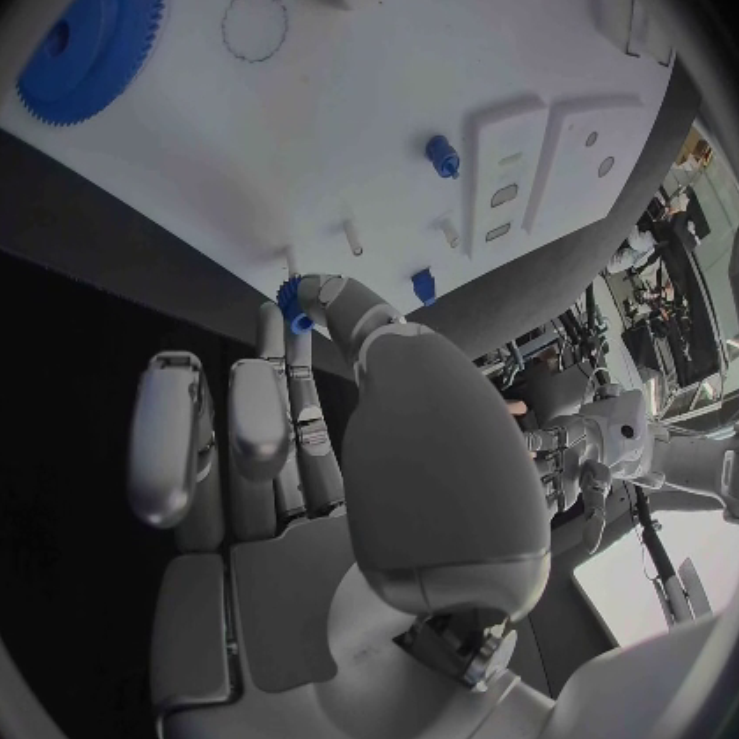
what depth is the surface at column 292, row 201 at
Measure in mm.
Approx. 109 millimeters.
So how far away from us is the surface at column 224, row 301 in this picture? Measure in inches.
Approx. 6.0 inches.
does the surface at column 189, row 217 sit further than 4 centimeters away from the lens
Yep.
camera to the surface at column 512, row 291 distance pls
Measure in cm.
Approx. 32.5 centimeters.
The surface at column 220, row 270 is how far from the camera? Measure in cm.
Approx. 12.8 centimeters.
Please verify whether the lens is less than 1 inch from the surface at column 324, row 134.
Nope.
